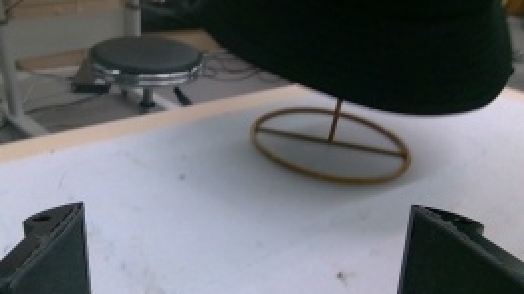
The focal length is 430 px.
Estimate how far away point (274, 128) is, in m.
0.46
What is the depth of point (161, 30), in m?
2.62
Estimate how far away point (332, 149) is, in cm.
42.8
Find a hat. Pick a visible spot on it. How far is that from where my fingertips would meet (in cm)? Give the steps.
Where the fingertips would meet: at (239, 236), depth: about 11.4 cm
Hat: at (366, 30), depth: about 29.2 cm
Forward = object depth - fingertip depth = 29.2 - 11.4 = 17.8 cm
Right of the fingertips: about 10.2 cm
Down from the fingertips: about -12.8 cm
Total distance = sqrt(forward^2 + right^2 + down^2) = sqrt(17.8^2 + 10.2^2 + (-12.8)^2) = 24.2 cm
